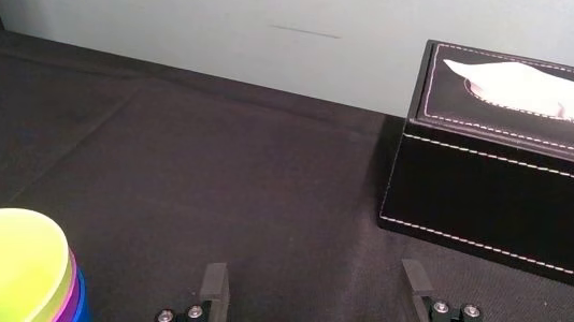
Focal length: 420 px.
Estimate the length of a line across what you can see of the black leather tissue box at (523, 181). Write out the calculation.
Actual size ≈ 14.0 cm
Edge pixels: (501, 262), (555, 65)
Apparent size = sqrt((555 - 501)^2 + (262 - 65)^2) = 204 px
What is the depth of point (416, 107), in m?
0.259
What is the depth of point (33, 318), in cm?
13.4
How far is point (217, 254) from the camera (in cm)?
28.1
